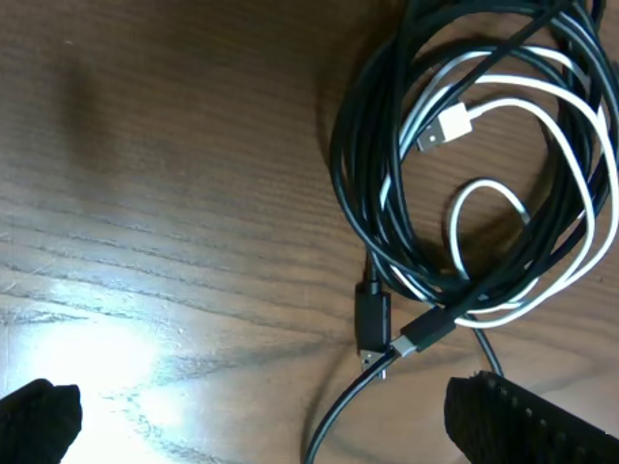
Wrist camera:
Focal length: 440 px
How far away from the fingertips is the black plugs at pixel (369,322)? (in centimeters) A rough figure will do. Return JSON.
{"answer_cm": 12}
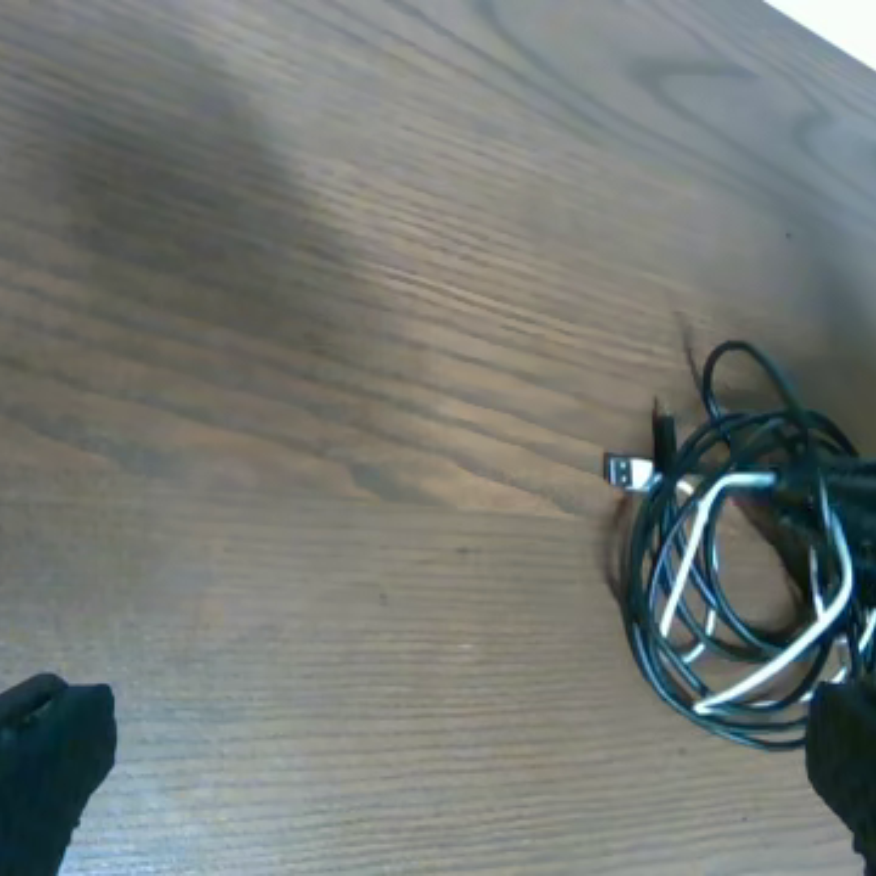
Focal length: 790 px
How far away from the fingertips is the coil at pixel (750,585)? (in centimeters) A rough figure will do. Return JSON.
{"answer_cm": 33}
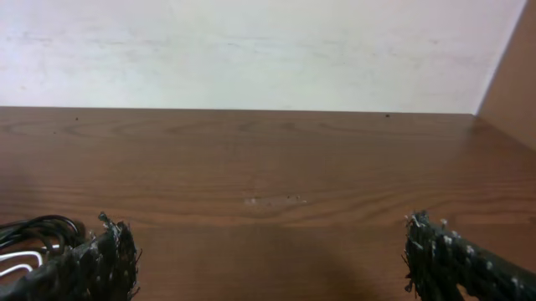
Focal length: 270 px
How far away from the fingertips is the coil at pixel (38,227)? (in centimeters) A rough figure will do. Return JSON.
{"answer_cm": 33}
